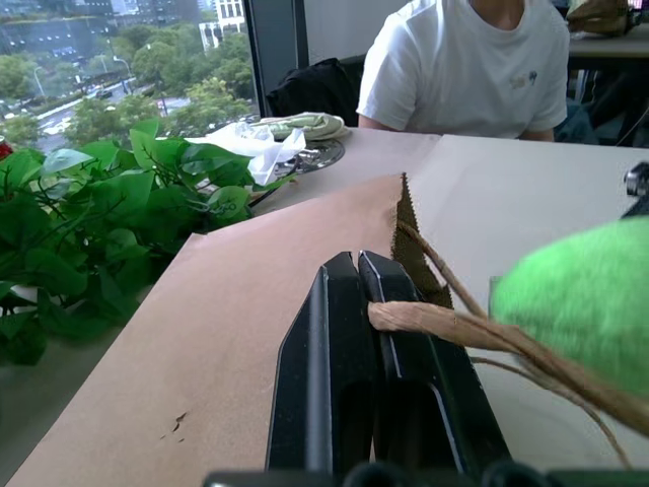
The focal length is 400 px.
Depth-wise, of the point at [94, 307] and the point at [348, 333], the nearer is the point at [348, 333].
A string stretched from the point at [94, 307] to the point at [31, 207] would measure 0.094 meters.
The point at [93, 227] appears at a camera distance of 0.346 meters.
